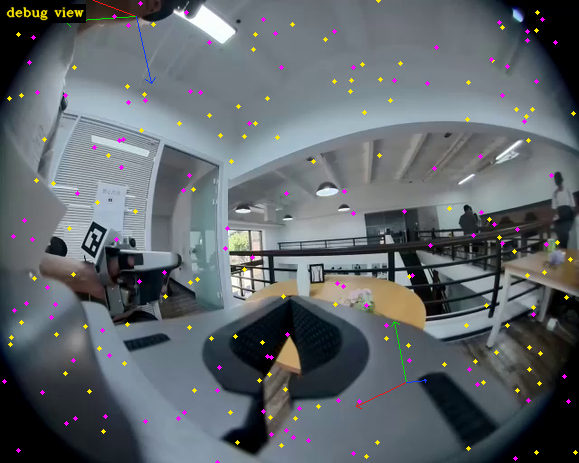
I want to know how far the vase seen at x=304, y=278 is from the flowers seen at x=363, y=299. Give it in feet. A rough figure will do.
1

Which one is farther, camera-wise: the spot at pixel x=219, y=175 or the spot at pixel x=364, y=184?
spot at pixel x=364, y=184

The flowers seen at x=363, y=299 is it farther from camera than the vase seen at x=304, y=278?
no

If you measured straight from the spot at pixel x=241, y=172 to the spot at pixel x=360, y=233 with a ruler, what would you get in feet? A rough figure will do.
19

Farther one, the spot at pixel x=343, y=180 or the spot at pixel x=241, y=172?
spot at pixel x=343, y=180

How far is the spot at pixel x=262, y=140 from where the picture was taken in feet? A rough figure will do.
6

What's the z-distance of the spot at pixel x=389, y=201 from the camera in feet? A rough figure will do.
17

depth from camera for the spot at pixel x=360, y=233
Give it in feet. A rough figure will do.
19

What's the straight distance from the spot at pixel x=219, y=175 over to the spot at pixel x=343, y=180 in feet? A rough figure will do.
17

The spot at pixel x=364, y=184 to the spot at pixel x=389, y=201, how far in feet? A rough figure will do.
5

